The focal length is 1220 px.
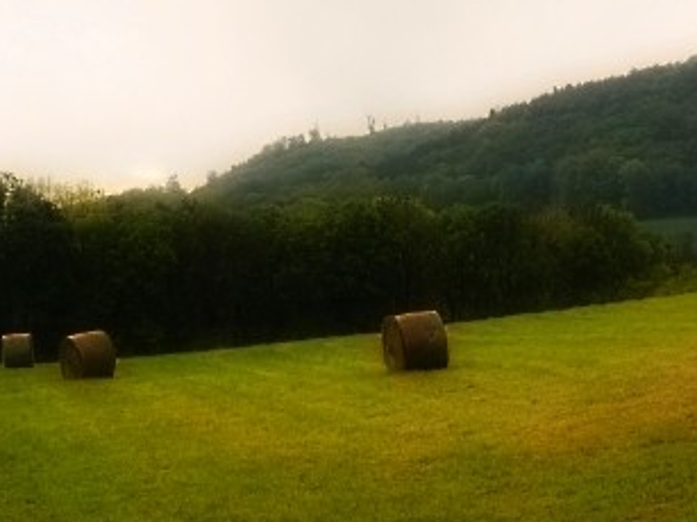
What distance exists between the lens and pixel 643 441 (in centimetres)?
2036

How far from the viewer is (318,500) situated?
17.9 metres

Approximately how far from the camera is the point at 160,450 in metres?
23.8

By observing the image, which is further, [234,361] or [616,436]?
[234,361]

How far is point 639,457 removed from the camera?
1898 centimetres

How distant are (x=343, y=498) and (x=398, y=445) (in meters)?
4.65

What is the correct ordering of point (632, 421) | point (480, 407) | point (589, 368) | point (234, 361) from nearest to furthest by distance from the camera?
point (632, 421) < point (480, 407) < point (589, 368) < point (234, 361)

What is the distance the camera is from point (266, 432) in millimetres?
25706

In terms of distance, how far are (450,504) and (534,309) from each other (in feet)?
210

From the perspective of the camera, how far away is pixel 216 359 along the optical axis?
171 feet

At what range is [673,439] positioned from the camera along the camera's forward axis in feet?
66.0

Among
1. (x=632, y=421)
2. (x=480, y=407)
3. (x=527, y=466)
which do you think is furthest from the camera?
(x=480, y=407)

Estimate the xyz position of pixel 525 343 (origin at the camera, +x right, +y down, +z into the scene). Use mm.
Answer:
(6485, 3046, 44707)

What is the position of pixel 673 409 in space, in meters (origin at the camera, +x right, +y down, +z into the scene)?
(6.27, 2.88, 23.60)

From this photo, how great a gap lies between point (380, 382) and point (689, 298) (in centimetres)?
3108

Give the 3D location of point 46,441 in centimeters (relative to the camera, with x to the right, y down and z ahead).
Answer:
(-652, 390, 2622)

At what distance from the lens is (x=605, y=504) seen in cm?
1599

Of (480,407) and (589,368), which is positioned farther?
(589,368)

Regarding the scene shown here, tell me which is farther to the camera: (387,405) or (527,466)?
(387,405)

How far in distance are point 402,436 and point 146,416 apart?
921cm

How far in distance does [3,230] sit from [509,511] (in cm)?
6528

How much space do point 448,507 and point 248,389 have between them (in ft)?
65.8

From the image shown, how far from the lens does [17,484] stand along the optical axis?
20888mm
